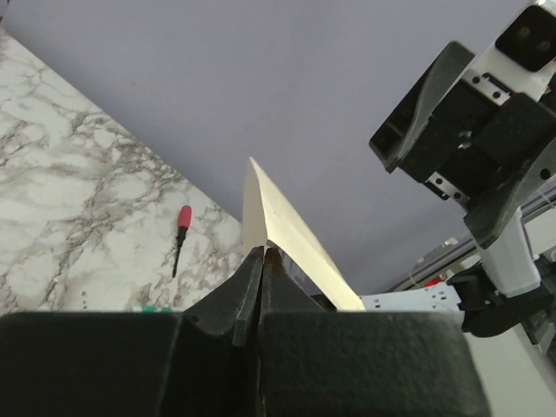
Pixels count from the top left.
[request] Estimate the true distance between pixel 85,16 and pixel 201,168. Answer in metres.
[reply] 0.365
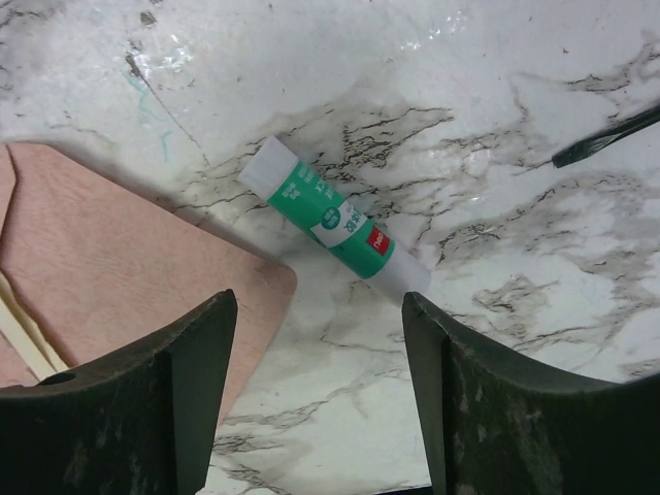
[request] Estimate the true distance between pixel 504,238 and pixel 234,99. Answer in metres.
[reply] 0.118
